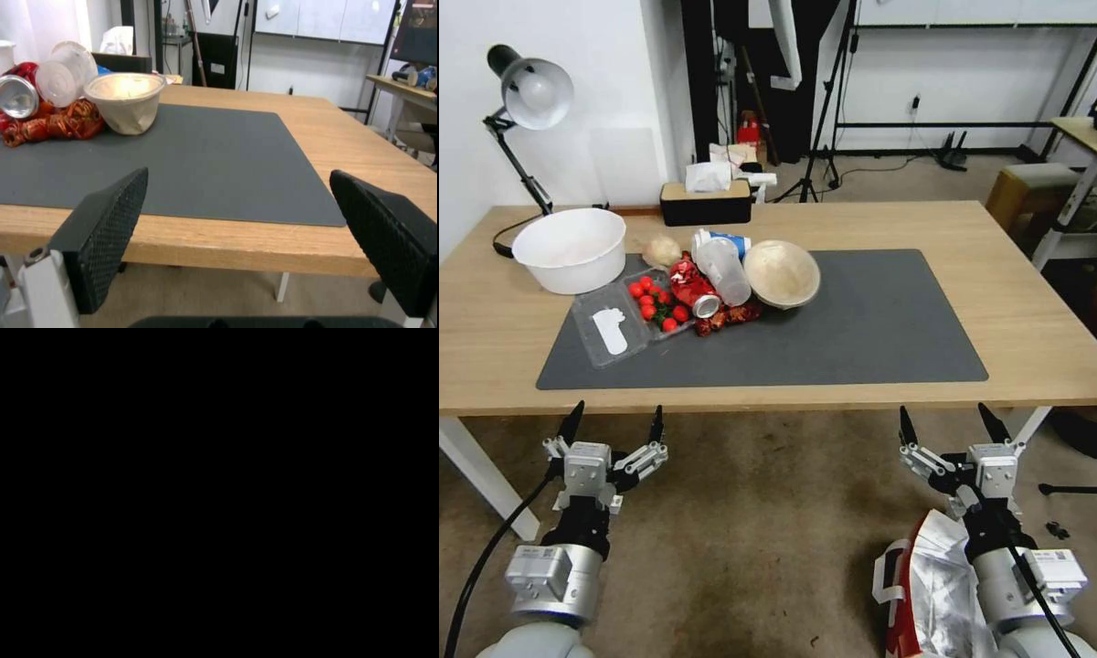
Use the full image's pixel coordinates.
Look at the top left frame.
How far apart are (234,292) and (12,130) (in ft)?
3.360

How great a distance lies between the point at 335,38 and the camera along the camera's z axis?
246.3 centimetres

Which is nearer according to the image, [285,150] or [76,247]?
[76,247]

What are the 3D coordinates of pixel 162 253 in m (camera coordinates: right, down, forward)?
(-0.062, 0.071, 0.243)

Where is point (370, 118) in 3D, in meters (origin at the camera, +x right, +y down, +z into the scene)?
(1.899, -0.455, 2.781)

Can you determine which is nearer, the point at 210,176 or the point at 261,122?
the point at 210,176

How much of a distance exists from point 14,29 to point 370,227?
43.76 inches

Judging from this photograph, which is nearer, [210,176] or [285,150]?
[210,176]

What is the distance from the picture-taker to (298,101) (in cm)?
81.6

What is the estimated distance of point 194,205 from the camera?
292 mm

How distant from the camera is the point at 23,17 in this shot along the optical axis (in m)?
0.767

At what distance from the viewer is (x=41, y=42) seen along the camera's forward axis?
2.517 feet

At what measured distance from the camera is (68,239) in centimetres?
7.0

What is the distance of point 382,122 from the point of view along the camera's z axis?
2.731 m

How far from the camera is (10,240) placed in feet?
0.792

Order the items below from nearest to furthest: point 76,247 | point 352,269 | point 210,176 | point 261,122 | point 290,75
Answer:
point 76,247
point 352,269
point 210,176
point 261,122
point 290,75

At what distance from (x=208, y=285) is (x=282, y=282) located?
1.226 ft

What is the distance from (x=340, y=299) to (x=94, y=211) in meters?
1.363

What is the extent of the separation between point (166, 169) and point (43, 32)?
737 millimetres

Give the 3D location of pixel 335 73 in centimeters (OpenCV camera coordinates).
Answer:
(152.7, -92.0, 292.6)

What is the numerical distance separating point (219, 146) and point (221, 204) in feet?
0.525

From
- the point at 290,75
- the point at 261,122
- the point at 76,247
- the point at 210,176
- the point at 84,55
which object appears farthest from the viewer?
the point at 290,75

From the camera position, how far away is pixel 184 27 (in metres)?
2.619
